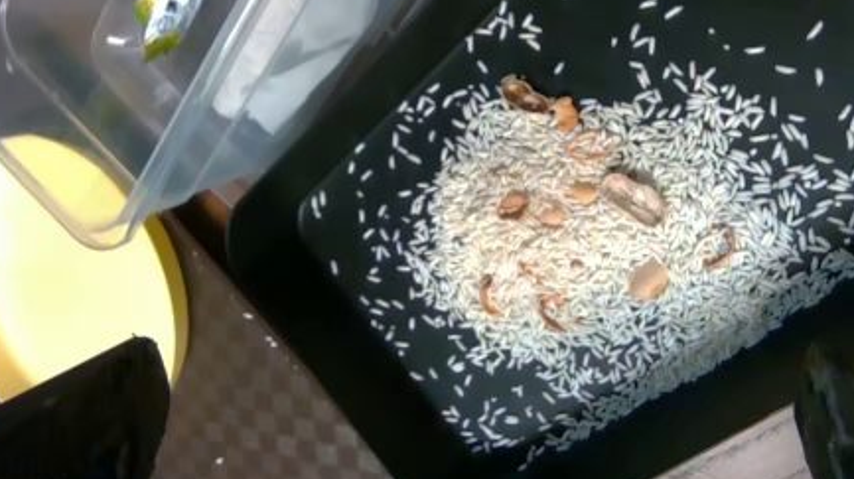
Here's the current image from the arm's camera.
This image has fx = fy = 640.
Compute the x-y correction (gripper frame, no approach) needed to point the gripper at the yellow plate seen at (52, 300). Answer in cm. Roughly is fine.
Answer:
Go 25cm to the left and 16cm down.
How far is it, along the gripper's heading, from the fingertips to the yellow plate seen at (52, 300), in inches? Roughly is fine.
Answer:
The yellow plate seen at (52, 300): 9in.
